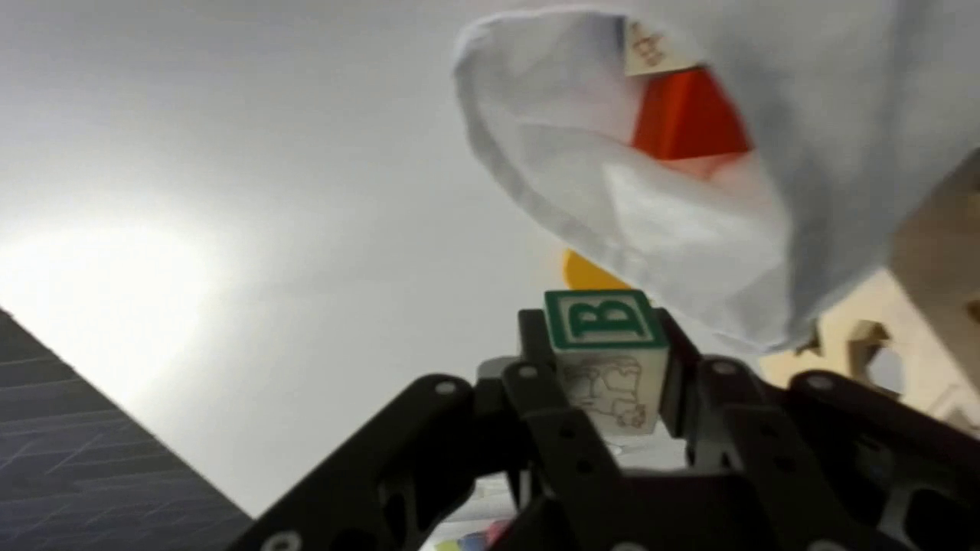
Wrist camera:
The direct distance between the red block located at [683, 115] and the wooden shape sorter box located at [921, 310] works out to 11.3 cm.
